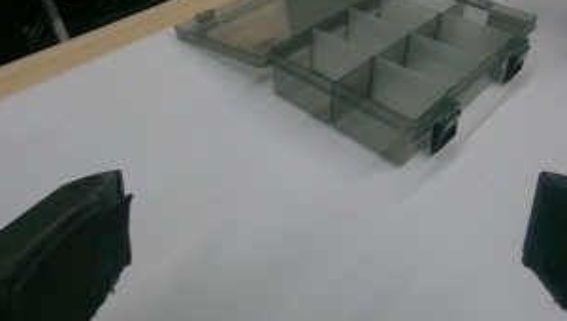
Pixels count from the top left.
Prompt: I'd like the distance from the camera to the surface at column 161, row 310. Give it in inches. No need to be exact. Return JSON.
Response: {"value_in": 9}

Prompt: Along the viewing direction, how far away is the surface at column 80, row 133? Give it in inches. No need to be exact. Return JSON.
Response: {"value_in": 13}

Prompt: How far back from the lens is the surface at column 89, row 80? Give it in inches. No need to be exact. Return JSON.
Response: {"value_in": 14}

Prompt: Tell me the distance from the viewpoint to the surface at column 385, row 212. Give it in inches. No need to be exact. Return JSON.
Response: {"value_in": 10}

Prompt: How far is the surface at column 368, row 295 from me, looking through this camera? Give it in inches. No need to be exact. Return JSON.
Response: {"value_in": 9}

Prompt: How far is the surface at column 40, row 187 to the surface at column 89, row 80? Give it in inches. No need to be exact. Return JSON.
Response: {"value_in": 5}

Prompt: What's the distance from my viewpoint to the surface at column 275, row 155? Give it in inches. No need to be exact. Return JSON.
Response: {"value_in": 12}

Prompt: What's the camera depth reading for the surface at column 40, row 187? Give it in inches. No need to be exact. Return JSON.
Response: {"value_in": 11}

